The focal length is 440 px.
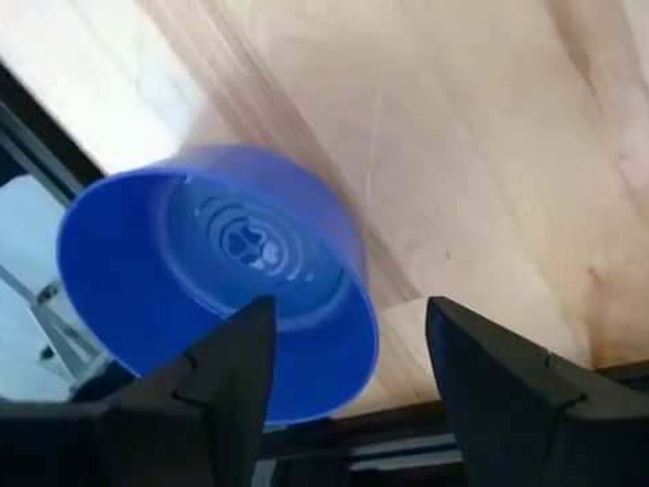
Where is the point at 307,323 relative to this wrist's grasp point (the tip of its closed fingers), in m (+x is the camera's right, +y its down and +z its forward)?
(-0.015, 0.015, 0.077)

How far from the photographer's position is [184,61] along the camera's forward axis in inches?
5.70

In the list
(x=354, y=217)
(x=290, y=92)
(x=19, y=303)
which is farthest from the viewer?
(x=19, y=303)

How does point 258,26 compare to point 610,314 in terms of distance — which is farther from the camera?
point 610,314

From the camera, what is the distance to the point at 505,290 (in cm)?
17.1

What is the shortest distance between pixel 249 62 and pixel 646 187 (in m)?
0.130

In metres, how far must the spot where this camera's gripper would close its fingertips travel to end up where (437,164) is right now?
0.066

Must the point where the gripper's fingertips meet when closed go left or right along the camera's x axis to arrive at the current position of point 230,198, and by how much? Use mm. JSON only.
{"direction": "left", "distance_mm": 43}

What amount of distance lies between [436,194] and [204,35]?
0.302 feet

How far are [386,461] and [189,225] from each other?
155 mm

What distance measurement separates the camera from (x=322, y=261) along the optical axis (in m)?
0.174

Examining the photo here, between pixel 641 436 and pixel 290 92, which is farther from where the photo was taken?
pixel 290 92

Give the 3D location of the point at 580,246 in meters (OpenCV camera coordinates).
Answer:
(0.088, 0.001, 0.153)

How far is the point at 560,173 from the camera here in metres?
0.140

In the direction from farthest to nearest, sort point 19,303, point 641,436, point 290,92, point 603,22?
point 19,303 > point 290,92 > point 603,22 > point 641,436

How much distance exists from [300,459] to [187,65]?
0.203 metres

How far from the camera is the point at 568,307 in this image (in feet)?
0.556

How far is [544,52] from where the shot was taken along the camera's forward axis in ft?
0.398

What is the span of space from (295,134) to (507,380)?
0.354 ft

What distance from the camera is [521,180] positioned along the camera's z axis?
0.474ft

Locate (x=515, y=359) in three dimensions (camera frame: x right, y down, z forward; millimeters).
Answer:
(32, 19, 74)

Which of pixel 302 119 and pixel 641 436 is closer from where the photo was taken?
pixel 641 436

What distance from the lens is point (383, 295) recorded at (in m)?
0.186

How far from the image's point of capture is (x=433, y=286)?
0.177 m

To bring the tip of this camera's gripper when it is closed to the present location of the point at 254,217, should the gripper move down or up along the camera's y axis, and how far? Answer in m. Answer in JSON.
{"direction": "up", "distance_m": 0.029}

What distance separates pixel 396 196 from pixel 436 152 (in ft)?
0.070

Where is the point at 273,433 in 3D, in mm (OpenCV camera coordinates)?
(-28, 105, 243)
